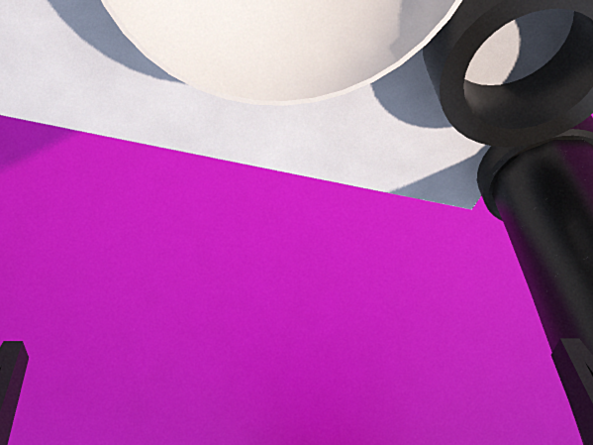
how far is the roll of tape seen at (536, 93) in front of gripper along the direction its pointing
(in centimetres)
28.3
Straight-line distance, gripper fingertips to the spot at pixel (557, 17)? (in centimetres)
36.3
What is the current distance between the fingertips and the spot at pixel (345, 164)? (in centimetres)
36.7
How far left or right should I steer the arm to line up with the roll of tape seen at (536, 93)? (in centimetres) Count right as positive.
17.8
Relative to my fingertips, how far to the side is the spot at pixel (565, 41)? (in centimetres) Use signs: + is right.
19.5
